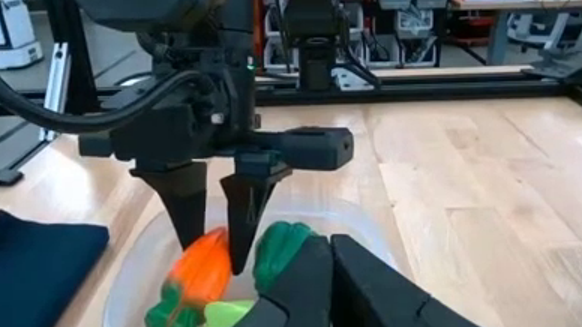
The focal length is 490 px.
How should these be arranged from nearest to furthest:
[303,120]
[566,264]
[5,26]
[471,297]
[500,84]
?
[471,297] < [566,264] < [303,120] < [500,84] < [5,26]

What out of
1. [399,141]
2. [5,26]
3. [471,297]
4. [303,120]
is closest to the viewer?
[471,297]

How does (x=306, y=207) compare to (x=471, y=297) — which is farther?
(x=306, y=207)

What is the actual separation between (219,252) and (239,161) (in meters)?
0.065

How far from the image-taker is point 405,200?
45.3 cm

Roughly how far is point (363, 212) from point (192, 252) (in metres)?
0.178

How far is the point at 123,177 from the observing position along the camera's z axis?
1.701 feet

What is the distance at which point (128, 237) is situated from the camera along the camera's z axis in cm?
41.4

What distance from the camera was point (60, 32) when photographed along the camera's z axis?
2.207 ft

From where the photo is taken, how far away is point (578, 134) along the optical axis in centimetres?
57.4

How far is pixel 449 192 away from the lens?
46.2 cm

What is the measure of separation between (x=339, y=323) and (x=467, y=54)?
3.673 metres

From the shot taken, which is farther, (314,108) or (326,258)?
(314,108)

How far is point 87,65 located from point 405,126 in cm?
46.3

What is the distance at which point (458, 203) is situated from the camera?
0.444 m

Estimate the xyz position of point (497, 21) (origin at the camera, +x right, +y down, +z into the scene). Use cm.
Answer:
(113.5, -78.0, 269.8)

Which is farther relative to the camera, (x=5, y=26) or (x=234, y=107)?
(x=5, y=26)

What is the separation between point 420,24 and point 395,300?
236.9cm

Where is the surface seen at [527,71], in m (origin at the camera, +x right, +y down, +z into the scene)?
(0.362, -0.141, 0.750)

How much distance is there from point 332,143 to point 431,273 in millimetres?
140

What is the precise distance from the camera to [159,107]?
0.254m

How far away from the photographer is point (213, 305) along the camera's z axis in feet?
0.919

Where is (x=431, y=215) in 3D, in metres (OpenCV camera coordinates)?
(0.123, 0.046, 0.428)
